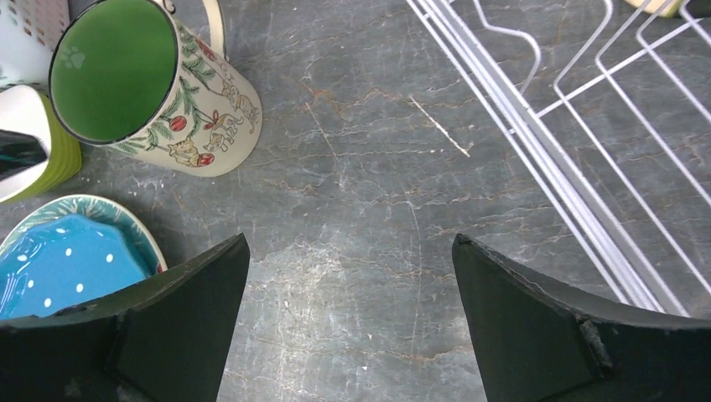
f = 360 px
The z-distance from the camera to the spot at pixel (260, 197) is 31.4cm.
In the comparison between the spot at pixel (369, 32) and the spot at pixel (85, 34), the closer to the camera is the spot at pixel (85, 34).
The depth offset of the spot at pixel (510, 44) relative to the spot at pixel (227, 343) is 15.4cm.
